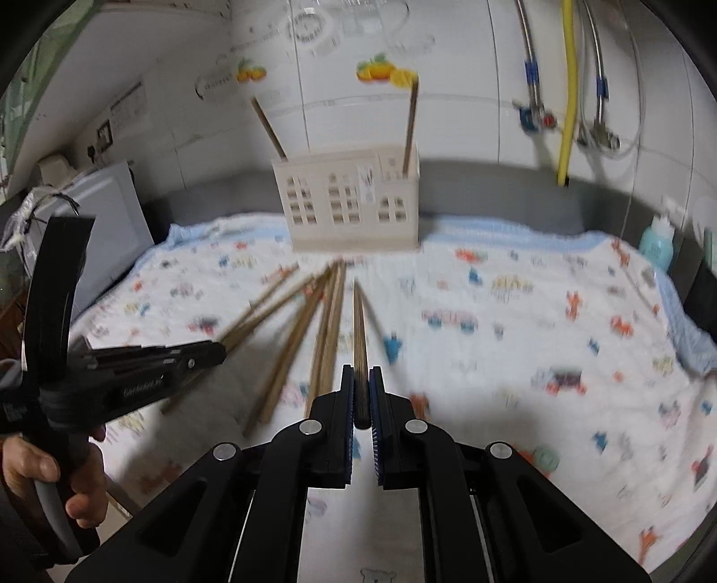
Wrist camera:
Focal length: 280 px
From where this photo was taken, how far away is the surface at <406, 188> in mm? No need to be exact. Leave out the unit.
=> 321
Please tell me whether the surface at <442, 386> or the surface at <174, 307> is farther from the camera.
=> surface at <174, 307>
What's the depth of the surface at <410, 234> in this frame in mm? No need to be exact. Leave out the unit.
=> 363
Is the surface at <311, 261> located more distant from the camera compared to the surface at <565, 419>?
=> Yes
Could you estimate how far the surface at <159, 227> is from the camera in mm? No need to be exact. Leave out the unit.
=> 562
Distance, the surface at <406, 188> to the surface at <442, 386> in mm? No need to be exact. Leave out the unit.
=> 241
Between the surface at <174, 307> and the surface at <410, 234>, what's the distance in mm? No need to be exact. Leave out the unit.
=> 347
